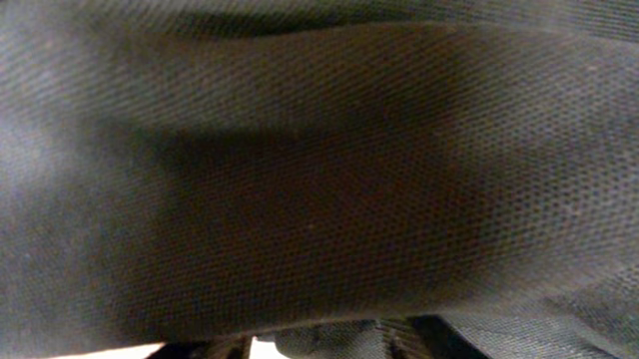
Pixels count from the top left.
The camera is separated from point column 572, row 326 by 8.7 cm.
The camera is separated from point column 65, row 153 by 6.6 cm.
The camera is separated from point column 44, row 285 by 6.6 cm.
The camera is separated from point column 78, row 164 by 6.7 cm.
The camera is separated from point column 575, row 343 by 9.3 cm.
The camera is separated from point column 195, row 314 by 5.4 cm.
